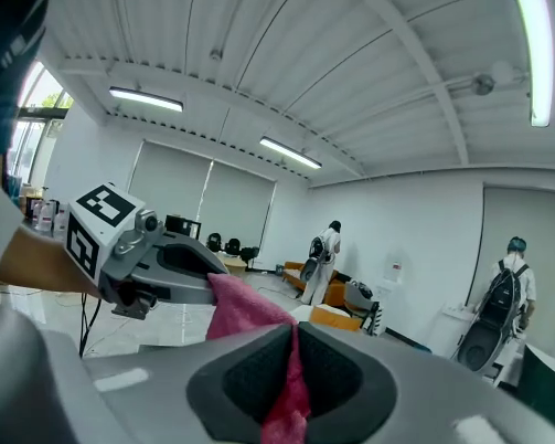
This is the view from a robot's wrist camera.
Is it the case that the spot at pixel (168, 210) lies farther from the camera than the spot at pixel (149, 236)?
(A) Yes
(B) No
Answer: A
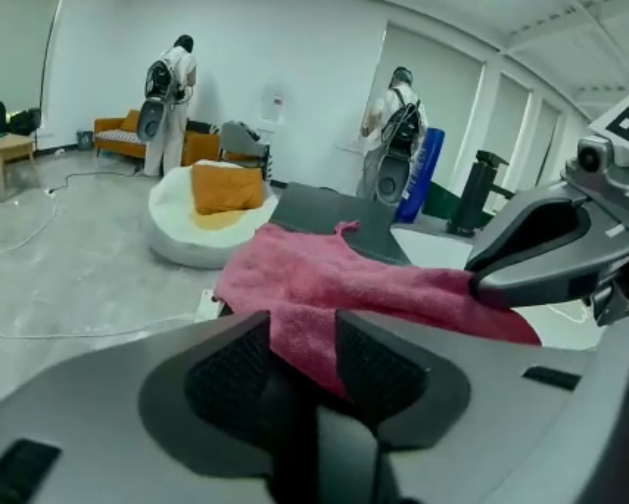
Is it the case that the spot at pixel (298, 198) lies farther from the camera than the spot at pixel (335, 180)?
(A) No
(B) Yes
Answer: A
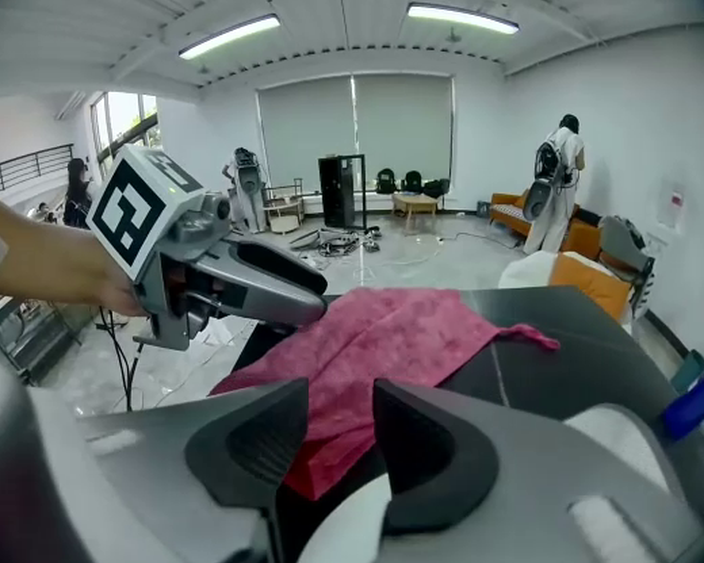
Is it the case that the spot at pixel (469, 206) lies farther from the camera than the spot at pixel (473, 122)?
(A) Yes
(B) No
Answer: A
